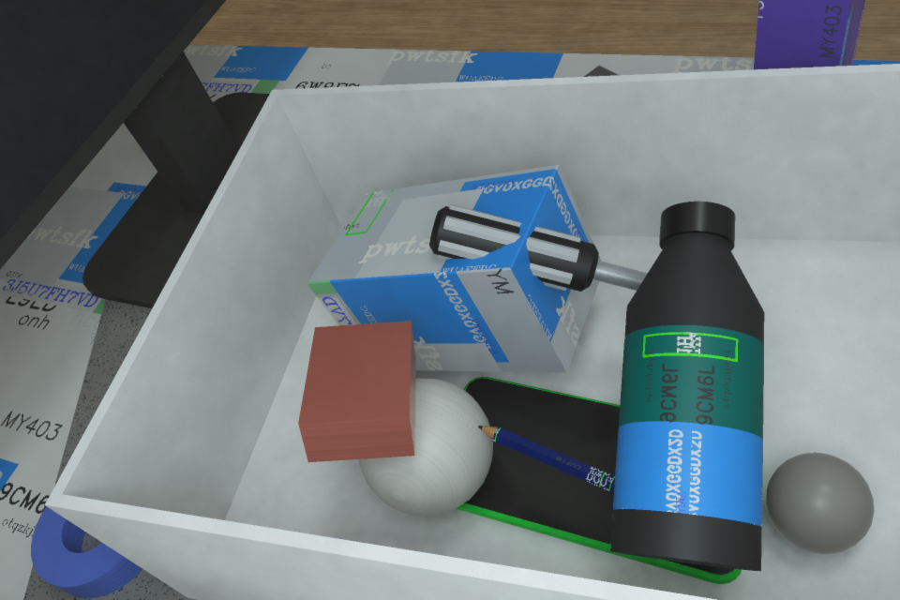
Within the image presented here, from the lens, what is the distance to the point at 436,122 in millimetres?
448

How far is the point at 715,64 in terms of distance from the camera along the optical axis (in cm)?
57.2

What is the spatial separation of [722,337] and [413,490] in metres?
0.151

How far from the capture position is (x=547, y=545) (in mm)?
382

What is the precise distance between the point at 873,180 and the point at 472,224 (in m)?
0.217

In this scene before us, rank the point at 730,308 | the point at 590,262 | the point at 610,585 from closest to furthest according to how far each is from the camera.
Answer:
the point at 610,585, the point at 730,308, the point at 590,262

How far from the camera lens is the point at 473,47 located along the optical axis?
176.0 centimetres

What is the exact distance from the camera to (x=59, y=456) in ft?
1.609

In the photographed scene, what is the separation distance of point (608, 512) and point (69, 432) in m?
0.339

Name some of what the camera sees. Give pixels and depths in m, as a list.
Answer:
- screwdriver [543,246]: 0.361 m
- bottle [692,401]: 0.282 m

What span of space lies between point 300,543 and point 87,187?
0.485 meters

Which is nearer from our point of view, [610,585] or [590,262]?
[610,585]

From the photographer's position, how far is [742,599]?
0.347m

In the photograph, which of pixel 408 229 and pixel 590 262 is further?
pixel 408 229

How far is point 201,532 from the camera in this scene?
296 mm

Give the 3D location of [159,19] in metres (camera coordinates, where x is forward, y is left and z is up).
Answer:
(0.495, 0.182, 0.177)

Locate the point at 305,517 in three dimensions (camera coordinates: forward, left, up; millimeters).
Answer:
(421, 77, -116)

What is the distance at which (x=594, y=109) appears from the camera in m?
0.415
